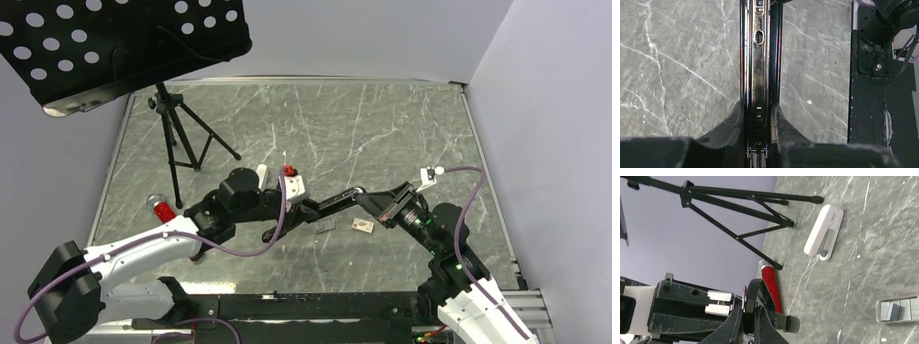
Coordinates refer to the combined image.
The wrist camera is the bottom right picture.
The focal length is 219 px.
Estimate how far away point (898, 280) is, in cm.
29.2
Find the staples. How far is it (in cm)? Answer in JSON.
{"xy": [893, 311], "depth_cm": 27.3}
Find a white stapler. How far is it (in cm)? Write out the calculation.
Location: (824, 230)
Opposite edges: (816, 254), (834, 205)
Span in pixels = sqrt((834 - 816)^2 + (254 - 205)^2) = 52 px
Actual span: about 9.8 cm
Depth = focal length * actual span / span in pixels = 219 * 9.8 / 52 = 41.3 cm
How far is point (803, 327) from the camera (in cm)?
48.0
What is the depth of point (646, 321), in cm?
25.5
